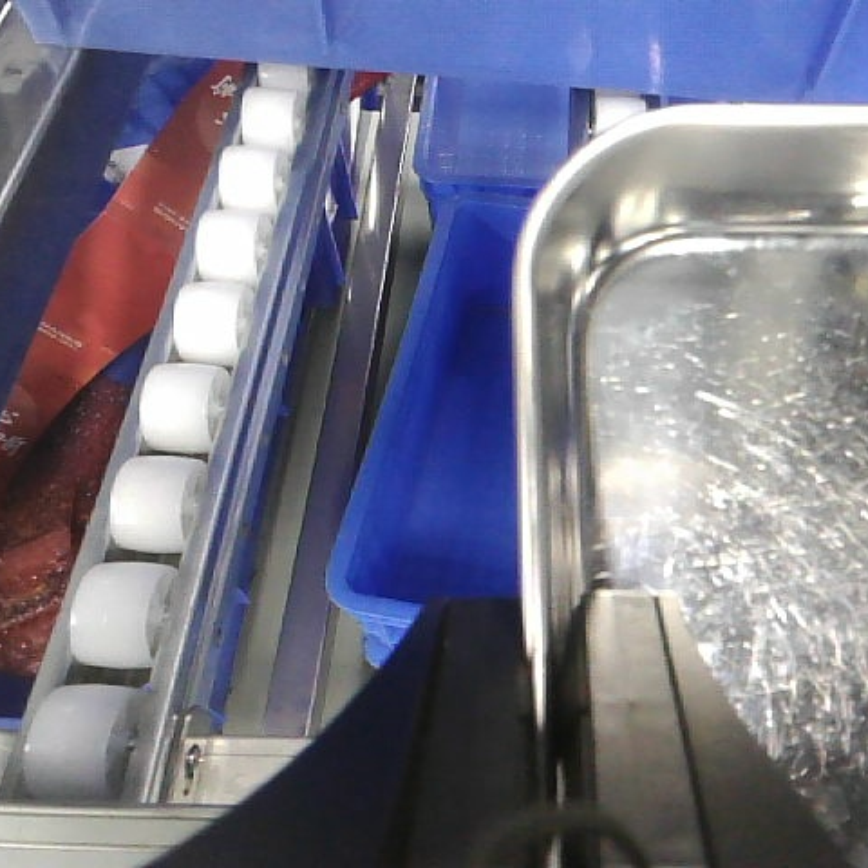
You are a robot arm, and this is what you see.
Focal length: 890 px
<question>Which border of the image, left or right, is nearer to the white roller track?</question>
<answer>left</answer>
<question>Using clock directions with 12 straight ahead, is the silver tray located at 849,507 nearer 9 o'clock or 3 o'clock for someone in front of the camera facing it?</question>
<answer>9 o'clock</answer>
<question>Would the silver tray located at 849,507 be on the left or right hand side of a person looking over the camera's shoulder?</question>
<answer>right</answer>
